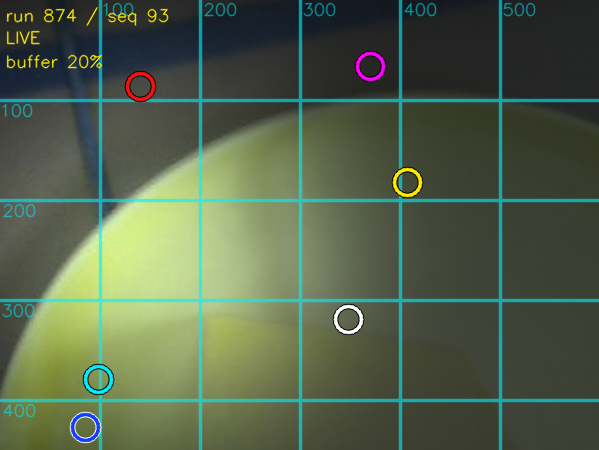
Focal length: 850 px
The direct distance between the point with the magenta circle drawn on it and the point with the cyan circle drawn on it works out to 9.7 centimetres.
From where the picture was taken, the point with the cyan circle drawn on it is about 20.0 centimetres away.
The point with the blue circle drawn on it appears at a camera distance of 20.3 centimetres.
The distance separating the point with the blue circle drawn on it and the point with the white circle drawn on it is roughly 6.9 centimetres.
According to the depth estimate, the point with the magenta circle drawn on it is 19.2 centimetres from the camera.
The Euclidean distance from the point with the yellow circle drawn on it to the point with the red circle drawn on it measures 6.4 centimetres.
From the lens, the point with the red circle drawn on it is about 18.9 centimetres away.
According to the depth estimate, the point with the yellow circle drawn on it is 19.4 centimetres from the camera.
